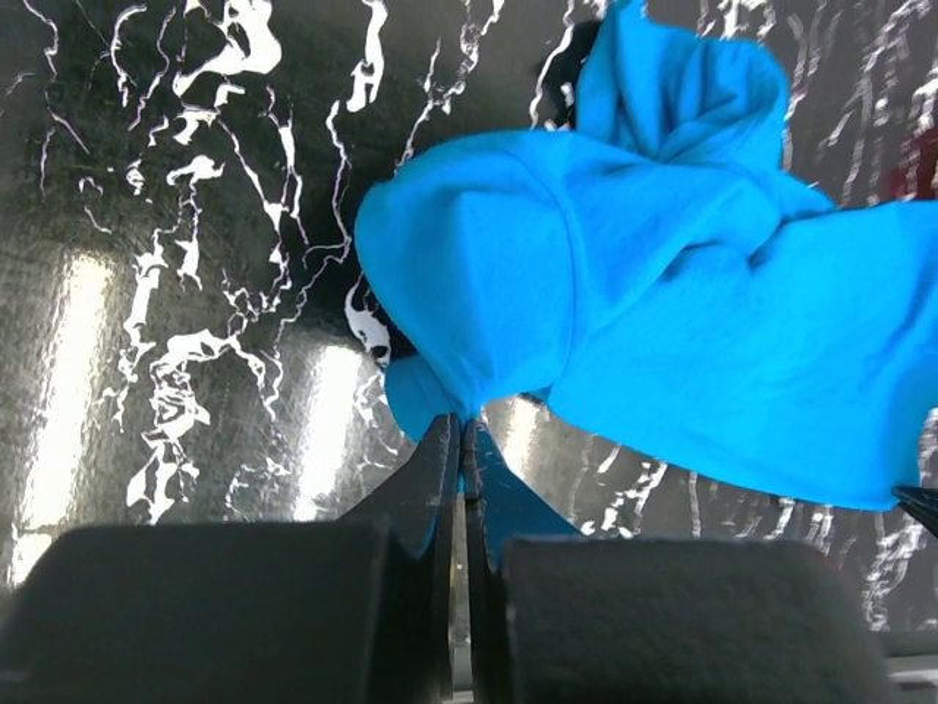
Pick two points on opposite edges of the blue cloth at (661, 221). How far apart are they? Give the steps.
Actual size ≈ 23.5 cm
Edge pixels: (626, 444), (691, 34)
Size in pixels = √((691 - 626)² + (444 - 34)²) = 415 px
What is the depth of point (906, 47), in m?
0.42
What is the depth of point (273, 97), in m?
0.25
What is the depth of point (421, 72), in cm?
28.0
